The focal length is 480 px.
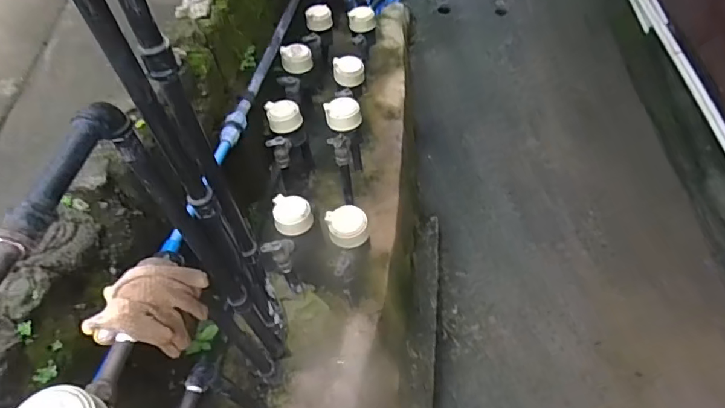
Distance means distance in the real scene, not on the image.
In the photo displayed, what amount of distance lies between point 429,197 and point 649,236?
77.3 cm

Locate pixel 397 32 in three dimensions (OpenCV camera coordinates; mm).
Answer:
(148, -721, 2008)

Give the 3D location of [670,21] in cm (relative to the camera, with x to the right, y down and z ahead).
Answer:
(142.3, -84.3, 220.9)

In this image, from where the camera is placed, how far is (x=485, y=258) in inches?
64.32

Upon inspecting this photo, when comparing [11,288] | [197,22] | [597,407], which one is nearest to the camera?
[11,288]

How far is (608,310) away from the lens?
1567mm

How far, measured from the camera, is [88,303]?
2.346ft

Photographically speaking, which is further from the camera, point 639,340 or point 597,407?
point 639,340

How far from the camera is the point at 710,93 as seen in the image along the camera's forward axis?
6.167 feet

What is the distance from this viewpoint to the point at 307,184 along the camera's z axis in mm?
1443

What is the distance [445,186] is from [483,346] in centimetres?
59.3

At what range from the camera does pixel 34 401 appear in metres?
0.471

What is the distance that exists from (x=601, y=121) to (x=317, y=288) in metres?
1.518

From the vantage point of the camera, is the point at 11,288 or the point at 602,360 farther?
the point at 602,360

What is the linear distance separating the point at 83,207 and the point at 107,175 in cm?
6.0

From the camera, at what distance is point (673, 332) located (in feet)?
4.881

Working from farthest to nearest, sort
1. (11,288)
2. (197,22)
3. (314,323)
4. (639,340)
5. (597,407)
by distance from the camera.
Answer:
(639,340), (597,407), (314,323), (197,22), (11,288)

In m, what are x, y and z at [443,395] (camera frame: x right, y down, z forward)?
(0.223, 0.527, 1.316)

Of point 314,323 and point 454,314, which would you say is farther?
point 454,314

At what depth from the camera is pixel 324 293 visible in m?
1.192

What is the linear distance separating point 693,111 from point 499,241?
0.994m

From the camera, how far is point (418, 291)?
1.450 m

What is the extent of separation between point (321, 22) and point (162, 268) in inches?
48.13
